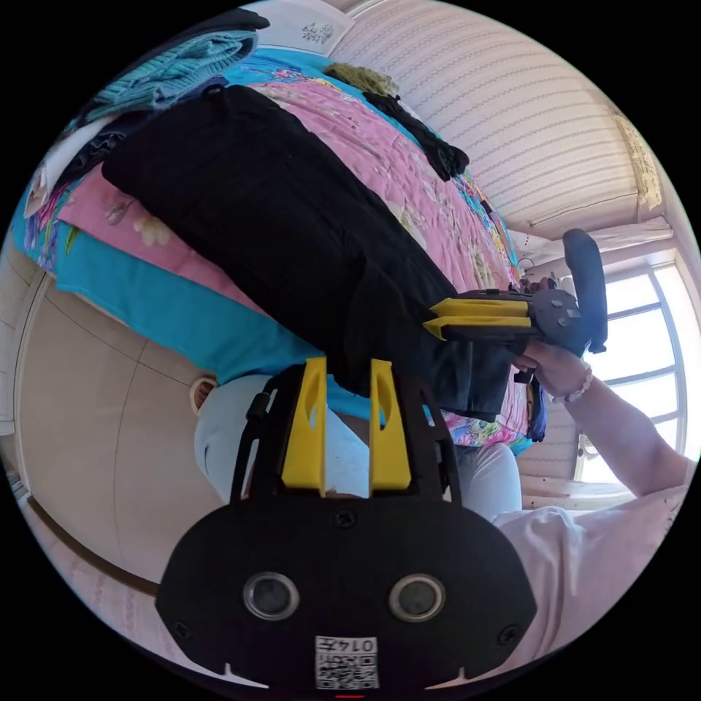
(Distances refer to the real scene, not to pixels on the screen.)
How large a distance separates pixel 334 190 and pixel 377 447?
0.836 feet

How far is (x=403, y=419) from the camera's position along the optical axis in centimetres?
8.4

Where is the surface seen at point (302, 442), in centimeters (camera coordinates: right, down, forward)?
(-1.9, 3.2, 7.2)

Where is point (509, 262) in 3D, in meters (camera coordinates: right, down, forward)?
(1.152, -0.705, 1.169)

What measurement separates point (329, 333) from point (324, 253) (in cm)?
7.7

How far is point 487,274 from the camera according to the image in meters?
0.64

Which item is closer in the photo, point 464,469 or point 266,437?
point 266,437

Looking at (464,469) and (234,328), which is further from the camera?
(464,469)

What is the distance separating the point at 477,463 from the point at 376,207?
780 millimetres

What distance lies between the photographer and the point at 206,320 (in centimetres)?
18.1

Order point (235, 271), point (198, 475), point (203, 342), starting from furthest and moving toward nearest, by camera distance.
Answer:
point (198, 475), point (203, 342), point (235, 271)

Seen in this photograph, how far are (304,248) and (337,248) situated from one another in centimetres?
3.7

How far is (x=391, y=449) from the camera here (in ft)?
0.23

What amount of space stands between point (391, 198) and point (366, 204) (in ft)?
0.45

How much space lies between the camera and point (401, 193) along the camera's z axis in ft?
1.11

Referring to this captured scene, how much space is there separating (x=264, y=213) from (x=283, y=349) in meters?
0.14

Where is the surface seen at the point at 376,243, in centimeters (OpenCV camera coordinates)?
(2.7, -14.1, 23.2)

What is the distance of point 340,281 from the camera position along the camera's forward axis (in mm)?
191

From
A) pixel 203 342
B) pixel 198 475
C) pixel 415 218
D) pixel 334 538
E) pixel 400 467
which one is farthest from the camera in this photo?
pixel 198 475

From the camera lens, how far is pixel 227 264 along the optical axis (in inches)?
5.83

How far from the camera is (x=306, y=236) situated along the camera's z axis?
167 mm

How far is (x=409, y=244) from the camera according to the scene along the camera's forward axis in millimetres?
282

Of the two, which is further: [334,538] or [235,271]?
[235,271]
